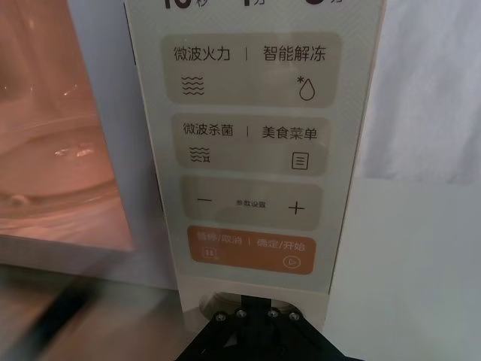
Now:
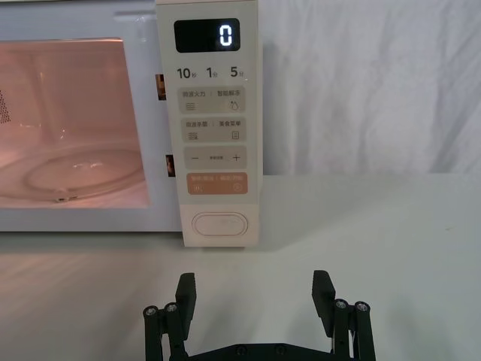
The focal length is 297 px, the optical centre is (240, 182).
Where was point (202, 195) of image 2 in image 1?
[219, 266]
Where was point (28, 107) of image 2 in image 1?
[12, 64]
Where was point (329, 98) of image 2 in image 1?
[436, 63]
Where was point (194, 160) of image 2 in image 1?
[202, 203]
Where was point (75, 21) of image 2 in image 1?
out of view
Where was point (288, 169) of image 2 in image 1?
hidden
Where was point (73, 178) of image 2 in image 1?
[46, 175]
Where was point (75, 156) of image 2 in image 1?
[66, 136]
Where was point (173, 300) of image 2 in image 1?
out of view
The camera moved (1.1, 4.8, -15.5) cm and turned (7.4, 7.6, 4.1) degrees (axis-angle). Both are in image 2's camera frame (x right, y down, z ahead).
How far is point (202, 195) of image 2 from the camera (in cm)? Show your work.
Same point in image 1: (219, 266)
Lens distortion: small
Corrected for the turn = (219, 266) rotated by (-7.4, -7.6, -4.1) degrees = (185, 314)
Parallax in y = 314 - 195 = 119 px
Pixels from centre = 314 - 182 = 132 px
Depth = (focal length * move down - pixels from centre * move ahead) / parallax = (297 * 4.8 - 132 * (-15.5)) / 119 = (1425.6 - (-2046)) / 119 = 3471.6 / 119 = 29.2 cm
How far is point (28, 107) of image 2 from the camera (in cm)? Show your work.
Same point in image 1: (12, 64)
Lens distortion: small
Corrected for the turn = (12, 64) rotated by (-7.4, -7.6, -4.1) degrees = (-54, 114)
Parallax in x = -54 - 28 = -82 px
Pixels from centre = -54 - 240 = -294 px
Depth = (focal length * move right - pixels from centre * move ahead) / parallax = (297 * 1.1 - (-294) * (-15.5)) / (-82) = (326.7 - 4557) / (-82) = -4230.3 / (-82) = 51.6 cm
